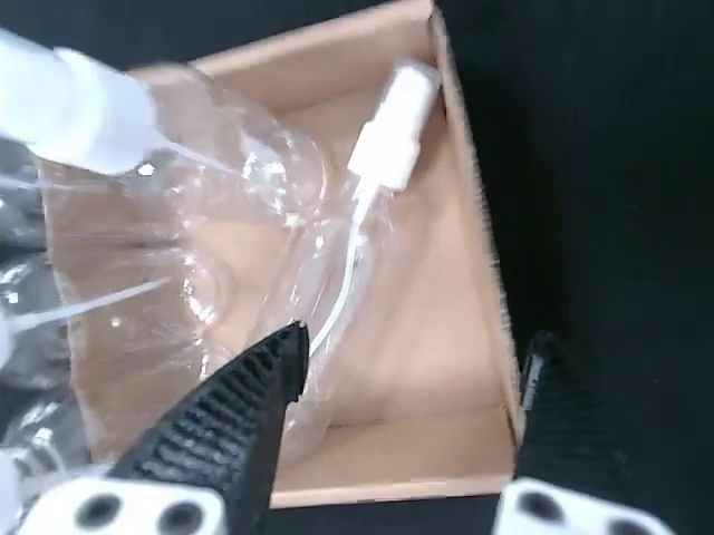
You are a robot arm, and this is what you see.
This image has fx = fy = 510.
how far away is the tilted bottle at (x=335, y=302) from the camera in this shot
(1) 20.9 cm (2) 36.1 cm
1
Any idea how far the surface at (x=707, y=314) is from the surface at (x=228, y=488)?
(1) 33.9 cm (2) 17.7 cm (3) 9.2 cm (4) 65.1 cm
2
Does the surface at (x=706, y=295) fall at a range of less than 40 cm from the camera?
(1) Yes (2) No
1
Could you tell me how far apart the tilted bottle at (x=335, y=302) and the surface at (x=493, y=173) really are?
(1) 8.1 cm (2) 15.7 cm
1
Check which of the surface at (x=44, y=65) and the surface at (x=708, y=454) is farther from the camera.
(1) the surface at (x=708, y=454) (2) the surface at (x=44, y=65)
1
checking depth order, the surface at (x=372, y=255) or the surface at (x=228, y=488) nearer the camera?
(1) the surface at (x=228, y=488) (2) the surface at (x=372, y=255)
1
What's the depth of the surface at (x=707, y=314) in this frame?
(1) 39.0 cm (2) 18.0 cm (3) 8.3 cm
2
